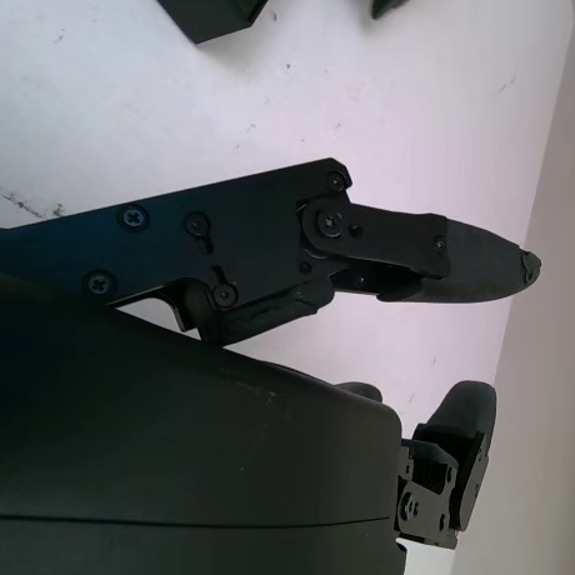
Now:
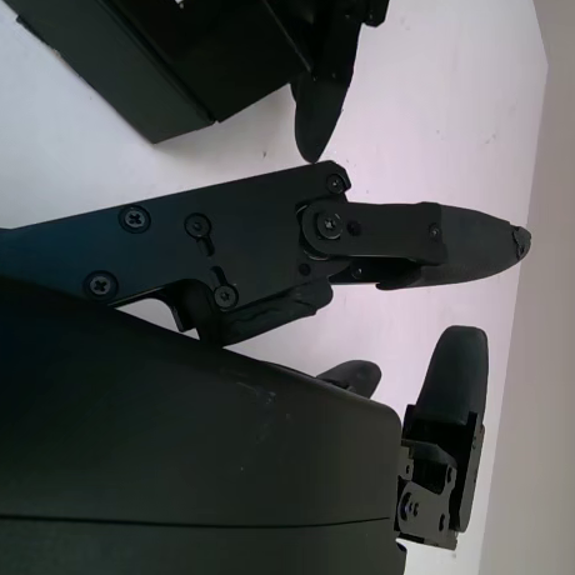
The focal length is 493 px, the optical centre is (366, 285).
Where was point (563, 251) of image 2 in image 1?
[573, 225]
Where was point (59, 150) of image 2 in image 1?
[95, 64]
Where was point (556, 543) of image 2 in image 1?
[541, 501]
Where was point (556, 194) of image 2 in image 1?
[572, 168]
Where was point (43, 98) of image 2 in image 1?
[82, 15]
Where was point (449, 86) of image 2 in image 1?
[468, 49]
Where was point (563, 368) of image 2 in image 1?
[563, 337]
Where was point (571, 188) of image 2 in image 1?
out of view
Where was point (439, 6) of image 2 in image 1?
out of view
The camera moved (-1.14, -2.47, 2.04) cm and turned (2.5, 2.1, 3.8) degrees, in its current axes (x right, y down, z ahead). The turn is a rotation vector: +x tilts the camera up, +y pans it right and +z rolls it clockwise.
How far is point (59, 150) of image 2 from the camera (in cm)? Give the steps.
Same point in image 1: (95, 64)
Lens distortion: small
Corrected for the turn = (95, 64) rotated by (-2.5, -2.1, -3.8) degrees = (63, 104)
Shift in y = 104 - 150 = -46 px
Pixels from centre = 104 - 285 = -181 px
Depth = (focal length * move down - pixels from centre * move ahead) / shift = (493 * (-2.47) - (-181) * 2.04) / (-46) = (-1217.71 - (-369.24)) / (-46) = -848.47 / (-46) = 18.4 cm
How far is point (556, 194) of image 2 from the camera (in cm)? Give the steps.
Same point in image 1: (572, 168)
Lens distortion: small
Corrected for the turn = (572, 168) rotated by (-2.5, -2.1, -3.8) degrees = (542, 180)
Shift in x = 542 - 556 = -14 px
Pixels from centre = 542 - 366 = 176 px
Depth = (focal length * move right - pixels from centre * move ahead) / shift = (493 * (-1.14) - 176 * 2.04) / (-14) = (-562.02 - 359.04) / (-14) = -921.06 / (-14) = 65.8 cm
